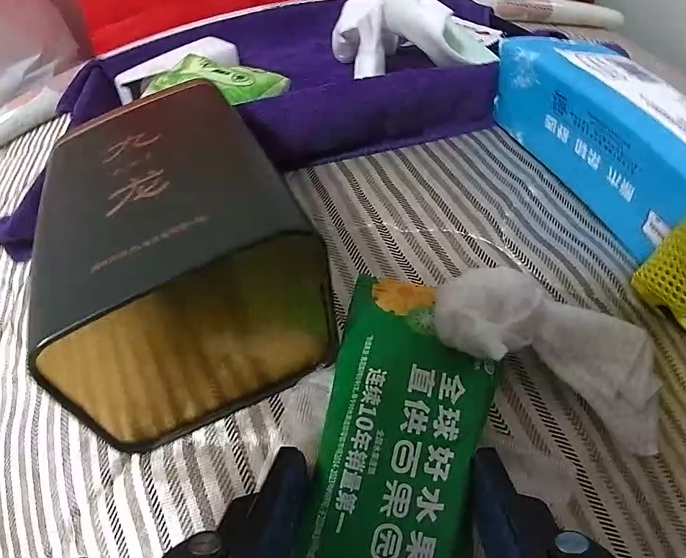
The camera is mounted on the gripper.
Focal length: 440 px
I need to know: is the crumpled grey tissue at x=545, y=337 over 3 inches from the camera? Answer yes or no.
Yes
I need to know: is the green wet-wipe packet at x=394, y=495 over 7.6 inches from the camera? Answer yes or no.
No
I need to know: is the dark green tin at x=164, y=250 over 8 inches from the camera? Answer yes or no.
No
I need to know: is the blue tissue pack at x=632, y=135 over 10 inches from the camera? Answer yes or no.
No
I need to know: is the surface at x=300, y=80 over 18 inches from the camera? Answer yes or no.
No
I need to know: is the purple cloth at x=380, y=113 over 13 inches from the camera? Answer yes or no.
No
